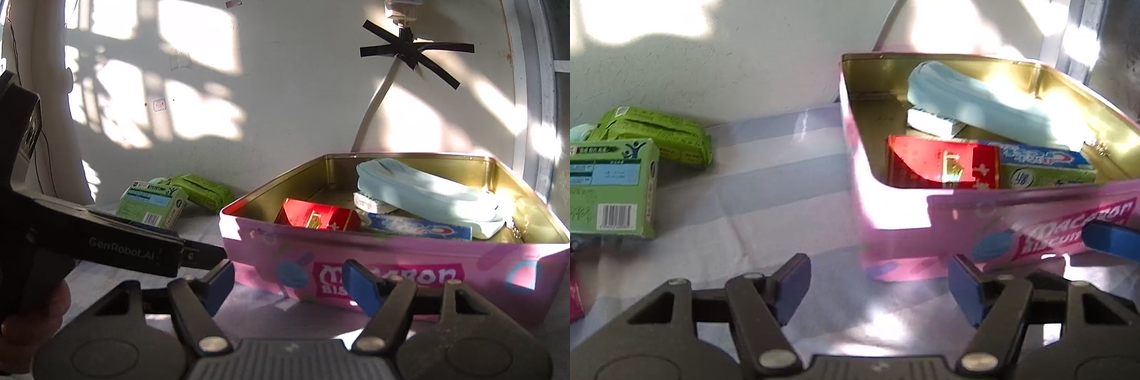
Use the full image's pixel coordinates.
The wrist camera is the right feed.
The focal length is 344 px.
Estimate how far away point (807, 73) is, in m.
0.404
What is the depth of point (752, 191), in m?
0.277
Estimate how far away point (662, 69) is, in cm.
30.8
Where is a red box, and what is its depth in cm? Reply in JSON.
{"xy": [932, 165], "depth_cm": 24.5}
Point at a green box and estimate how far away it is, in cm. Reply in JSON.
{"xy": [593, 188], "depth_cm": 19.3}
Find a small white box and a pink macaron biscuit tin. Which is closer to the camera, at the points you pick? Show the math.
Small white box: pixel (932, 120), depth ≈ 36.3 cm
Pink macaron biscuit tin: pixel (978, 225), depth ≈ 18.9 cm
Compare the depths: 18.9 < 36.3
Closer: pink macaron biscuit tin
